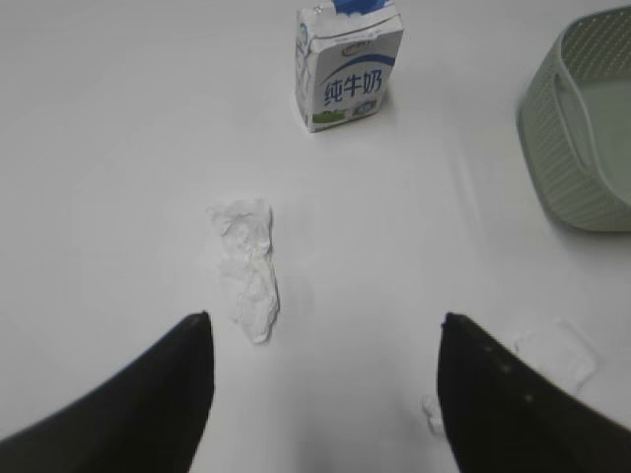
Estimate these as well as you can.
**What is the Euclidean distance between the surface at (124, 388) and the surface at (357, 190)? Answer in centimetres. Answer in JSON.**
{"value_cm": 31}

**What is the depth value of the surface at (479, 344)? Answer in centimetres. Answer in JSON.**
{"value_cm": 10}

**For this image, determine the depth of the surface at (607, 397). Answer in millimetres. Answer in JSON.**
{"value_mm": 342}

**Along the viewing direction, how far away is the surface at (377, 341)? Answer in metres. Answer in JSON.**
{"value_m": 0.35}

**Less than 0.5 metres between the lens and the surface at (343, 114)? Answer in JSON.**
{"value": true}

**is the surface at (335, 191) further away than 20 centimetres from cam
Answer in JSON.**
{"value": true}

